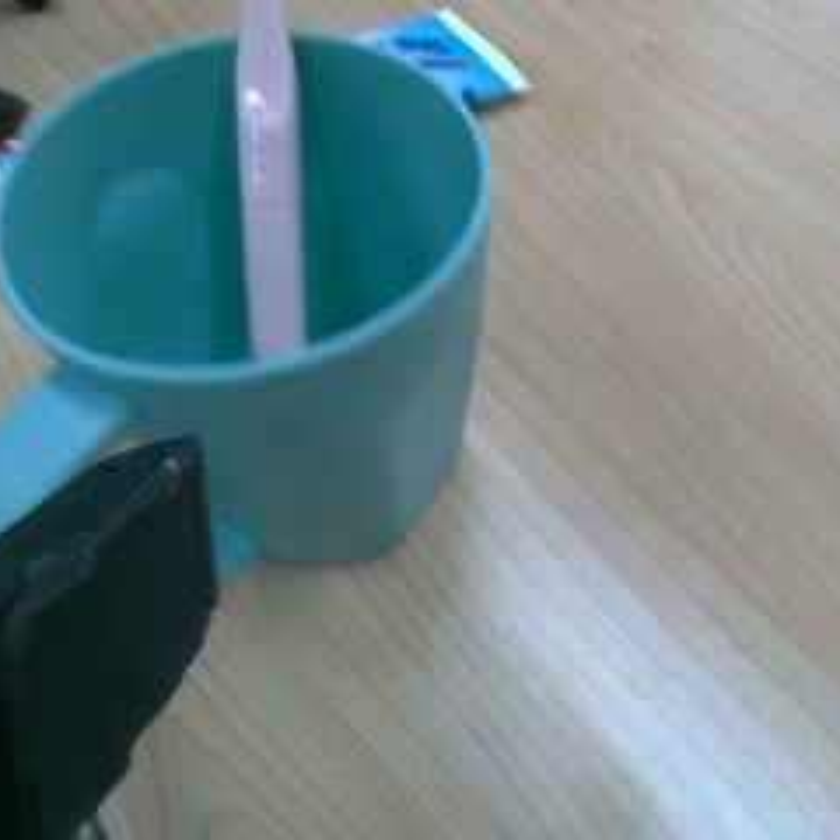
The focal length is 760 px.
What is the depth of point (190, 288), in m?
0.183
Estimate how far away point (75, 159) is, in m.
0.148
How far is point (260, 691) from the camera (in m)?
0.185
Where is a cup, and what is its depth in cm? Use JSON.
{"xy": [327, 425], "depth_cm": 13.4}
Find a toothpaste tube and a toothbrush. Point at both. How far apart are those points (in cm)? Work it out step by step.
Toothpaste tube: pixel (428, 40), depth ≈ 30.0 cm
Toothbrush: pixel (271, 148), depth ≈ 15.5 cm
Offset across the image ≈ 9.7 cm
Depth offset = 30.0 - 15.5 = 14.5 cm
Distance = √(offset across the image² + depth offset²) = √(9.7² + 14.5²) = 17.4 cm
